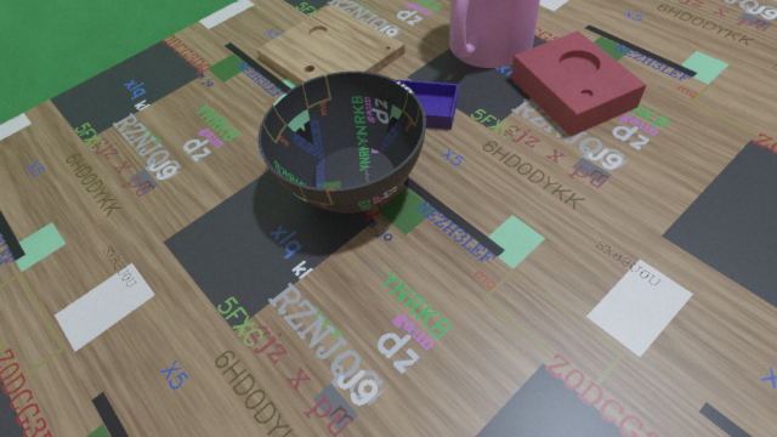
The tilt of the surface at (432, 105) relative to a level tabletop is 0°.
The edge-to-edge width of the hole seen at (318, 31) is 1.9 cm.
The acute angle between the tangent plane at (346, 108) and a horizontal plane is 66°.
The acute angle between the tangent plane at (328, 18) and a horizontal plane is 0°.
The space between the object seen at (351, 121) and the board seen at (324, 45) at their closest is 4.8 cm.
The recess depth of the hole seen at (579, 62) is 0.7 cm.
